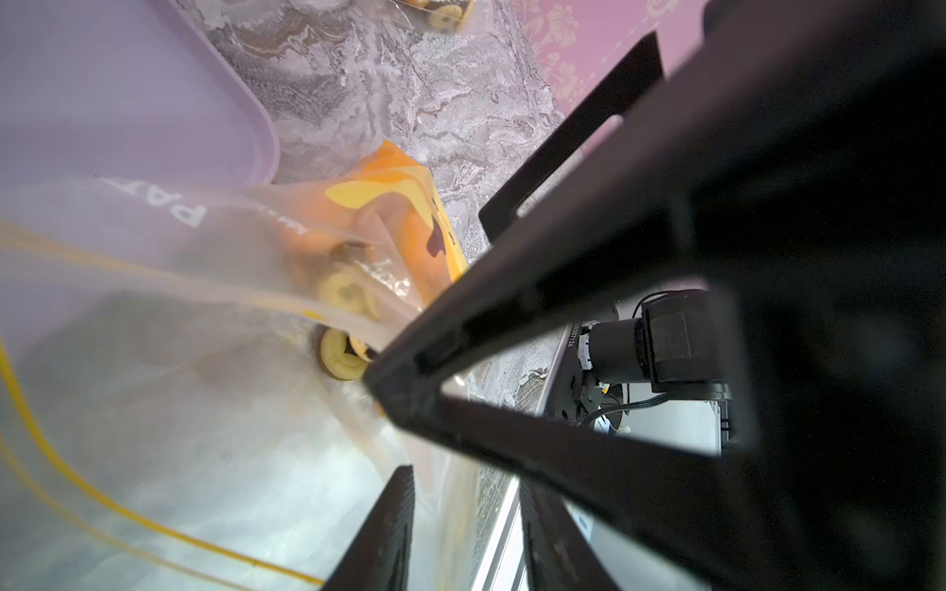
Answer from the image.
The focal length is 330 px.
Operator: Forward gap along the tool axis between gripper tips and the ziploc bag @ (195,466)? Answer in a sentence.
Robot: Depth-wise, along the approach, the ziploc bag @ (195,466) lies in front of the fingers by 3.1 cm.
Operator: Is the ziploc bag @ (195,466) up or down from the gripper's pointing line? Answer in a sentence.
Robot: For pointing at the ziploc bag @ (195,466), the required vertical shift in the gripper's own frame is down.
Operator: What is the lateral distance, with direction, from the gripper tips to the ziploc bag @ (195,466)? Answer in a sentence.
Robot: Seen from the wrist camera, the ziploc bag @ (195,466) is offset from the fingertips by 11.5 cm left.
